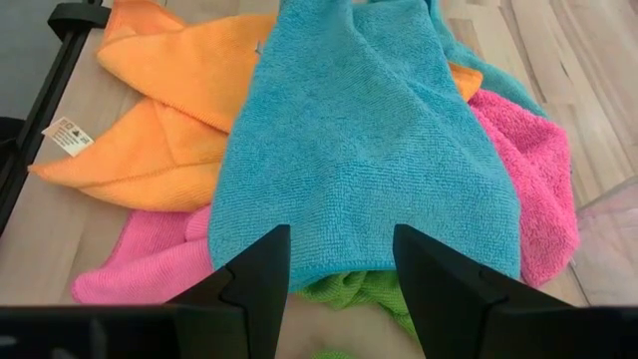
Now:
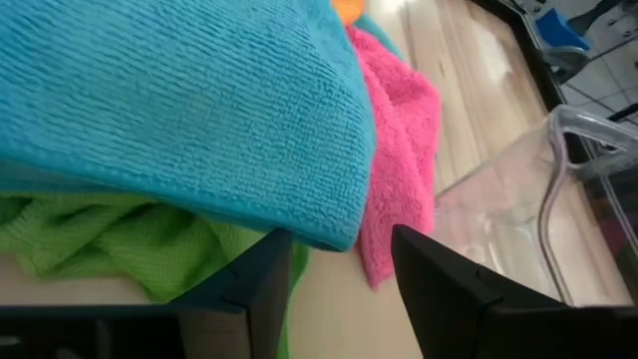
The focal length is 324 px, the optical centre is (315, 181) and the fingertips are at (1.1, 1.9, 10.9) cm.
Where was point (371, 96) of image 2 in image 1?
[505, 155]
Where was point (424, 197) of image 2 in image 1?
[566, 222]
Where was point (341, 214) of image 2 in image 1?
[508, 266]
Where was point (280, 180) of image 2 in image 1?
[468, 251]
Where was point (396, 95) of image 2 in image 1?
[524, 138]
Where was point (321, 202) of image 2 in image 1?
[495, 262]
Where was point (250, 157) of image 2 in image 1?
[447, 239]
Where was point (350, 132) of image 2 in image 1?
[504, 212]
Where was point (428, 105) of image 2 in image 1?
[556, 144]
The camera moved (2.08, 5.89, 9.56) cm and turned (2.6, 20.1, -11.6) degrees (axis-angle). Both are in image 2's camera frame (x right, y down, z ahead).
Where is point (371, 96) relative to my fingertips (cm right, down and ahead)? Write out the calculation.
Match in image 1: (505, 155)
Lens distortion: small
With the camera's turn undone = (505, 155) rotated by (-2.6, -20.1, 11.6) degrees = (374, 195)
Disparity in y = 195 - 96 = 99 px
Pixels from centre = 195 - 181 = 14 px
Depth = (focal length * move down - pixels from centre * move ahead) / disparity = (324 * 5.89 - 14 * 9.56) / 99 = (1908.36 - 133.84) / 99 = 1774.52 / 99 = 17.9 cm
Right of the camera = (x - centre x) * depth / focal length = (371 - 315) * 17.9 / 324 = 3.1 cm
Down from the camera = (y - centre y) * depth / focal length = (96 - 181) * 17.9 / 324 = -4.7 cm
From the fingertips = (right, down, depth) - fingertips = (3.1, -4.7, 17.9) - (1.1, 1.9, 10.9) = (2.0, -6.6, 7.0) cm
Between the fingers? no
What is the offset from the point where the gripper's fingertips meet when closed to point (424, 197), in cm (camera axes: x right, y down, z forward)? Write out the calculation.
Match in image 1: (566, 222)
Lens distortion: small
With the camera's turn undone = (566, 222) rotated by (-2.6, -20.1, 11.6) degrees = (408, 260)
Disparity in y = 260 - 197 = 63 px
Pixels from centre = 260 - 181 = 79 px
Depth = (focal length * move down - pixels from centre * move ahead) / disparity = (324 * 5.89 - 79 * 9.56) / 63 = (1908.36 - 755.24) / 63 = 1153.12 / 63 = 18.3 cm
Right of the camera = (x - centre x) * depth / focal length = (424 - 315) * 18.3 / 324 = 6.2 cm
Down from the camera = (y - centre y) * depth / focal length = (197 - 181) * 18.3 / 324 = 0.9 cm
From the fingertips = (right, down, depth) - fingertips = (6.2, 0.9, 18.3) - (1.1, 1.9, 10.9) = (5.1, -1.0, 7.4) cm
Between the fingers? no
